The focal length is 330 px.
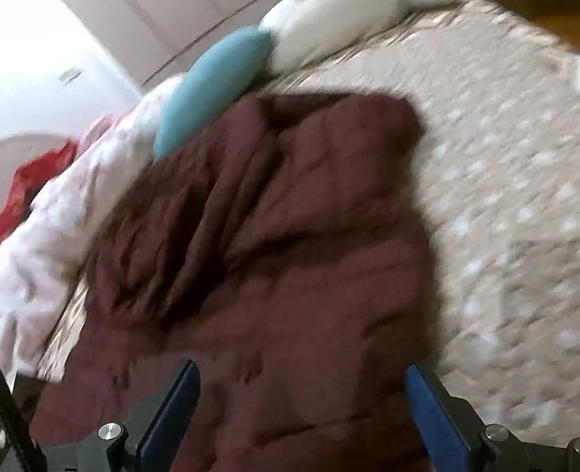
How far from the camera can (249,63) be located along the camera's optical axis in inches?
28.55

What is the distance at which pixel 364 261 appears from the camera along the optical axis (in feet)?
0.668

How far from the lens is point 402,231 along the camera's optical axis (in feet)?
0.660

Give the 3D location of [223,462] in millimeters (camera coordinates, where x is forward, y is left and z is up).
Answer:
(159, 41, -131)

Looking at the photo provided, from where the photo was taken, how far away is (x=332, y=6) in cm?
60.6

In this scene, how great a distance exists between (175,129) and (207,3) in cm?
147.8

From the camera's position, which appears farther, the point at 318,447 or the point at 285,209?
the point at 285,209

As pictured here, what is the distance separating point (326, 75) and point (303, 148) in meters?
0.410

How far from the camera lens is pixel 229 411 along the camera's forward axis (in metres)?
0.187

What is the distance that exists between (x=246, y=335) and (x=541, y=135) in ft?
0.948

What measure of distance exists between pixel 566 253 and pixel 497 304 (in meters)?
0.058

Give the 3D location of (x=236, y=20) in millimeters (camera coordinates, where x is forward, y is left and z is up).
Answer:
(1728, 341, 1352)

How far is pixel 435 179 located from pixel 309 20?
1.959ft

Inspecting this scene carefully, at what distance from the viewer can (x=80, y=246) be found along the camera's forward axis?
766 millimetres

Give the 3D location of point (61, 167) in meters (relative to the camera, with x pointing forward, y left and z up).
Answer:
(1.174, 0.998, 0.329)

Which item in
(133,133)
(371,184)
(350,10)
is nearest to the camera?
(371,184)

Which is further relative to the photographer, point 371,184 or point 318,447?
point 371,184

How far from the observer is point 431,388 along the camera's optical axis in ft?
0.287

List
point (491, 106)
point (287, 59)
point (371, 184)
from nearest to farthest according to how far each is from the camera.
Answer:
point (371, 184), point (491, 106), point (287, 59)

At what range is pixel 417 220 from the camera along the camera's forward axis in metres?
0.205

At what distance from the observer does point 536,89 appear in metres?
0.248

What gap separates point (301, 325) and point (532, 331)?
0.139m

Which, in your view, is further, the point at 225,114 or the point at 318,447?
the point at 225,114
